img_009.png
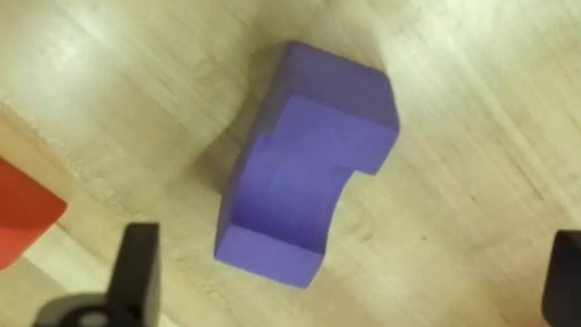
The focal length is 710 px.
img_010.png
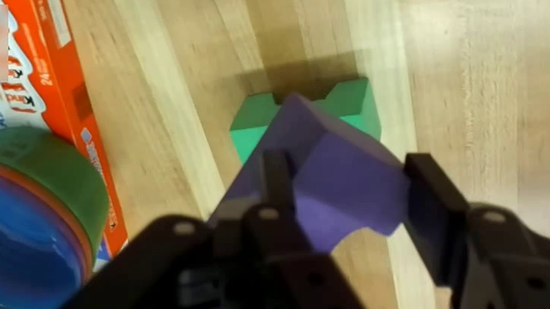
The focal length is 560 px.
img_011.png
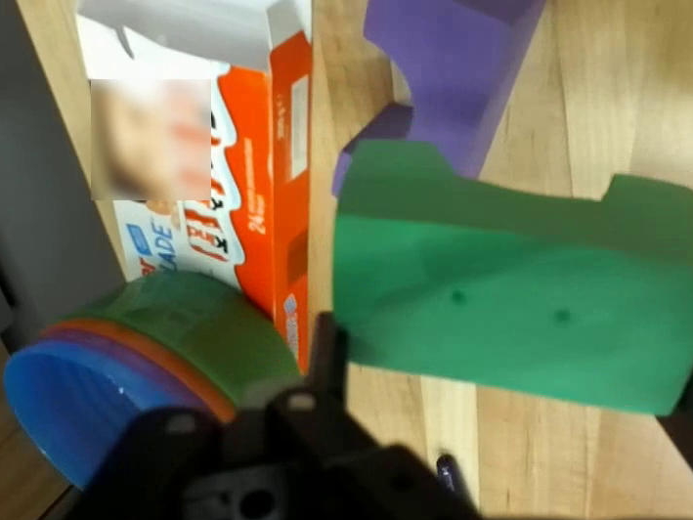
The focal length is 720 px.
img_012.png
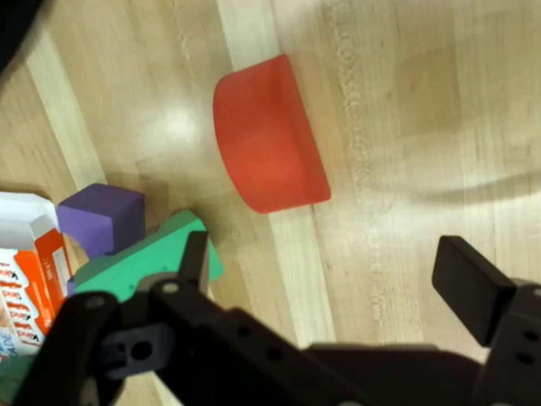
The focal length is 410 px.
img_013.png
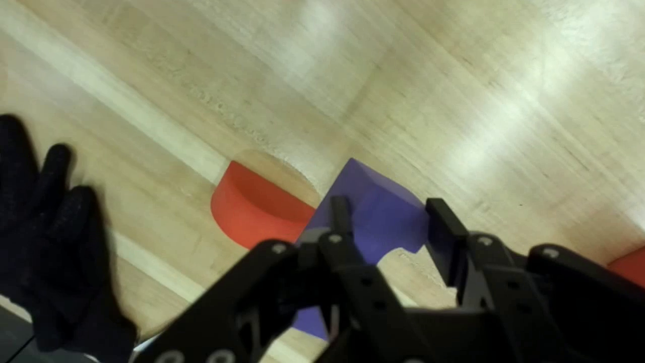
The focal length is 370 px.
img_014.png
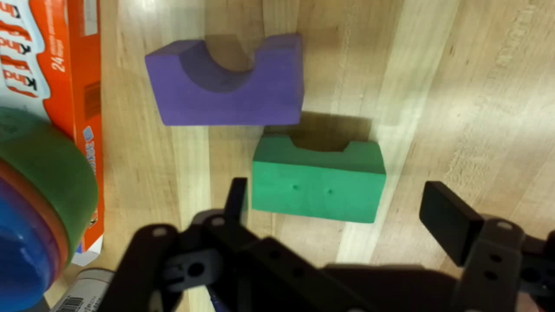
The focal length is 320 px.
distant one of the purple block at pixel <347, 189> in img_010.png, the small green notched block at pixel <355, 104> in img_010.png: the small green notched block
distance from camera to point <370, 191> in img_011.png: 14.2 cm
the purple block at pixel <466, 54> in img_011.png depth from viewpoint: 17.8 cm
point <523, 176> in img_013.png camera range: 25.8 cm
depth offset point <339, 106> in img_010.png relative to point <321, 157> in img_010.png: 12.3 cm
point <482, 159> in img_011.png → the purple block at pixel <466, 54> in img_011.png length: 4.5 cm
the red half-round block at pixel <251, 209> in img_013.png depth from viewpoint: 25.6 cm
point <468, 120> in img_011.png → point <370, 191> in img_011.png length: 5.9 cm
